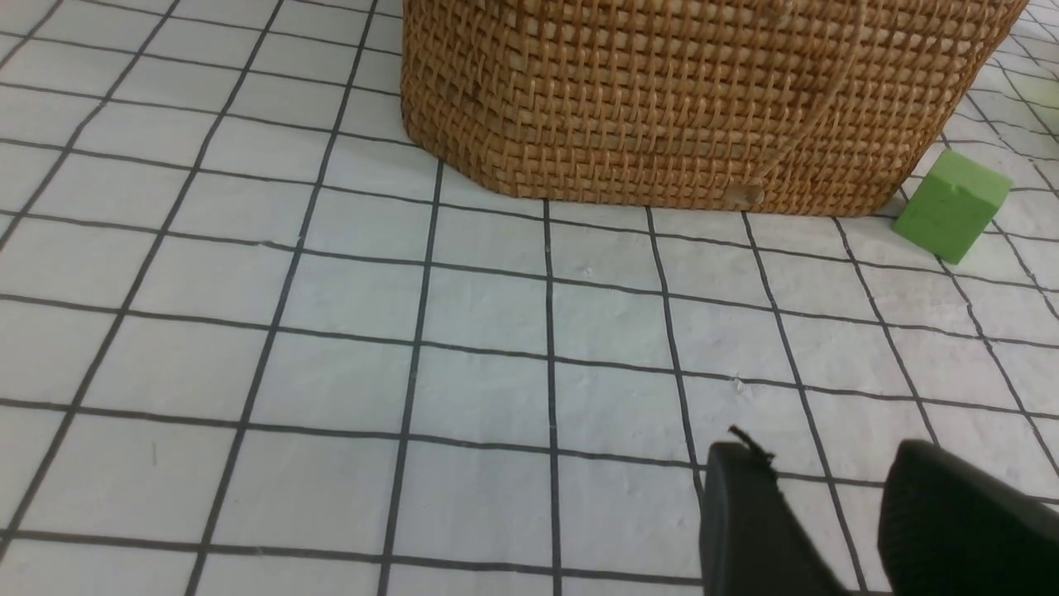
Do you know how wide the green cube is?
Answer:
The green cube: about 34 mm.
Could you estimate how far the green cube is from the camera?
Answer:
About 338 mm from the camera.
